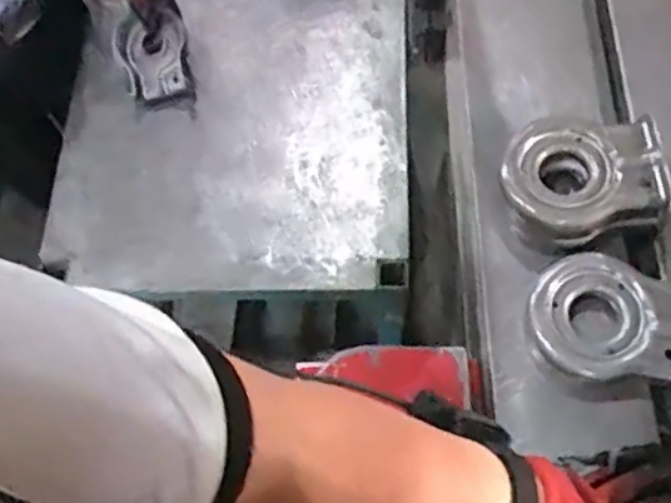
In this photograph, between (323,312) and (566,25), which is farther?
(323,312)

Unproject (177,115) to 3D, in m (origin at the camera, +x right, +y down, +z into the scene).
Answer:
(-0.235, -0.202, 1.142)

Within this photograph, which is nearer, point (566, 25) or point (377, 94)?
point (566, 25)

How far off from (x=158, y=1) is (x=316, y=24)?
25.5 cm

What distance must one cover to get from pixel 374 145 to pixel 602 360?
0.612 meters

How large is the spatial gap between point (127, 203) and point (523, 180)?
65.8cm

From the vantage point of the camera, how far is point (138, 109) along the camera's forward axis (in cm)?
113.3

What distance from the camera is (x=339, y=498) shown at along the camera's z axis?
35.3 cm

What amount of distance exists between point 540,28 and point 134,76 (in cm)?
63.7

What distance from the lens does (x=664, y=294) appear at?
574 mm

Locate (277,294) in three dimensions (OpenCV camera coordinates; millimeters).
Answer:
(-79, 59, 1042)

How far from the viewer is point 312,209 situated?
1052 mm

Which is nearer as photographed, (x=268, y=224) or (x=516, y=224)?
(x=516, y=224)

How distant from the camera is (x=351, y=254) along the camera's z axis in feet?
3.379

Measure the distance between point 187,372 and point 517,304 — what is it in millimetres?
359

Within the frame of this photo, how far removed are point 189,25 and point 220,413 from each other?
1.062 meters

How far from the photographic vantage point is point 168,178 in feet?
3.646

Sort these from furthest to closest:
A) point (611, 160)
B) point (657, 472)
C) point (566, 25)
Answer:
1. point (566, 25)
2. point (611, 160)
3. point (657, 472)

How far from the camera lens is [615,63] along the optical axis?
0.712m

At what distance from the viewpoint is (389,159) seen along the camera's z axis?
1.100 meters

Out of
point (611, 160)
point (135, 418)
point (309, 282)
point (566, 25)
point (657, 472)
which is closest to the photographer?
point (135, 418)

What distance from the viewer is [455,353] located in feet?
1.843

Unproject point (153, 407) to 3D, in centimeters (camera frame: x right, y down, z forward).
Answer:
(-6.7, 5.7, 28.1)
